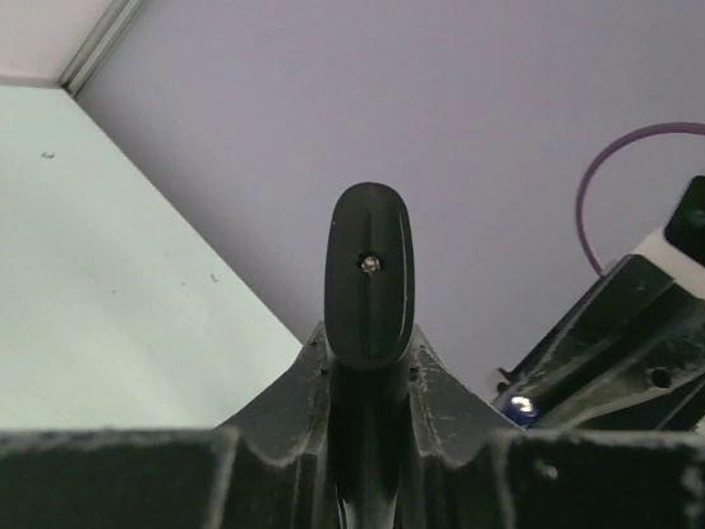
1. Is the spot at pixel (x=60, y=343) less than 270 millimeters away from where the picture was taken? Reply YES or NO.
NO
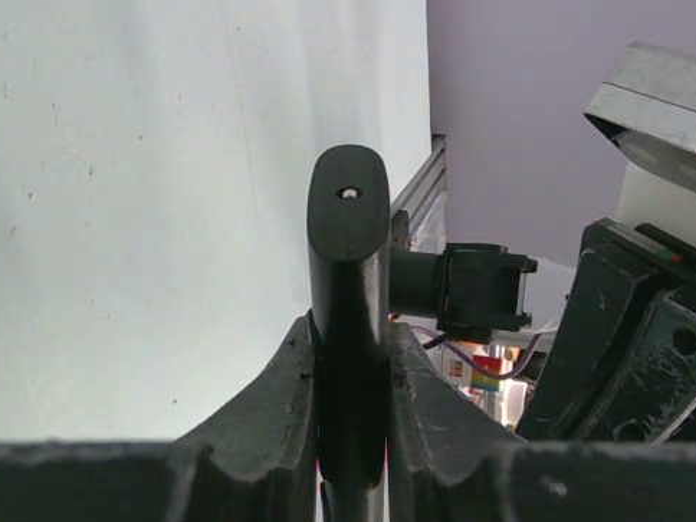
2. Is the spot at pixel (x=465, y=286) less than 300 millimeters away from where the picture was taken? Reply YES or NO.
NO
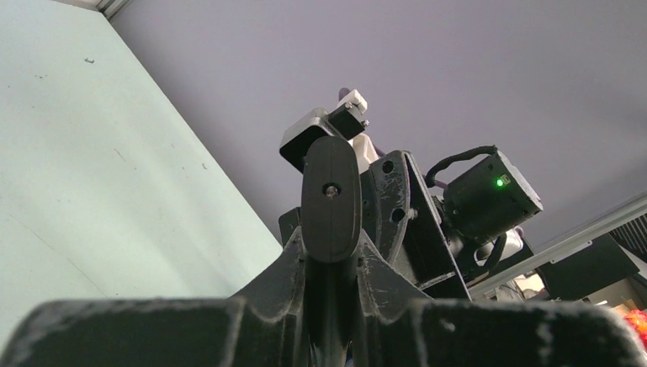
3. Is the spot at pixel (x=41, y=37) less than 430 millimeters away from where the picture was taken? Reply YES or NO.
NO
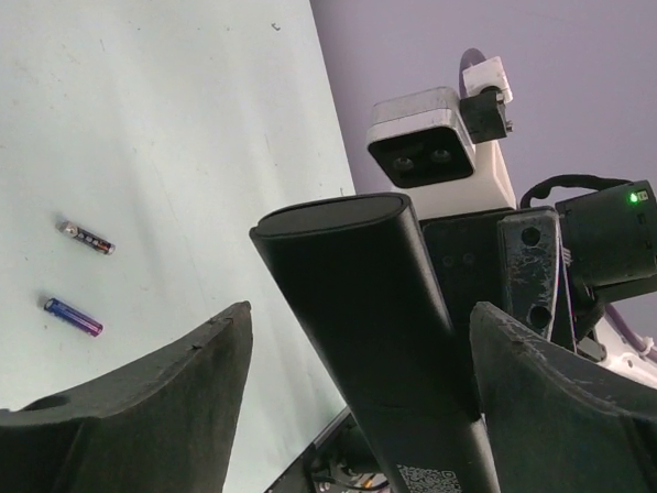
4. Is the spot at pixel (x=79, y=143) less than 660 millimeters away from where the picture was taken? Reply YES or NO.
YES
